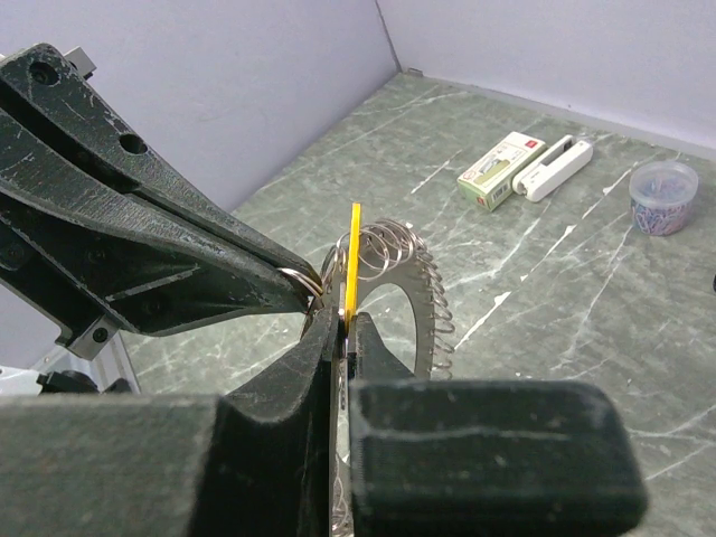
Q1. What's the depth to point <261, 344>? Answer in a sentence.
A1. From the lens, point <261, 344> is about 59 cm away.

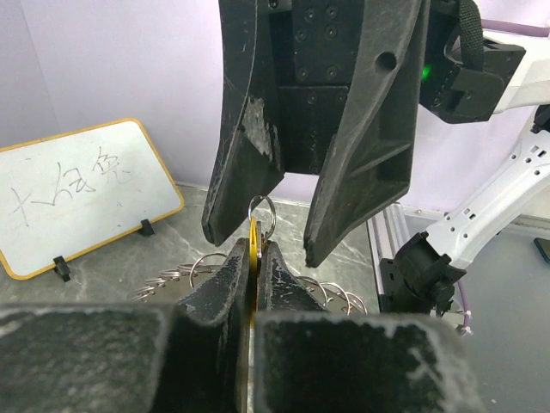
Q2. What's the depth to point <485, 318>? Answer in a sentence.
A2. From the lens, point <485, 318> is about 58 cm away.

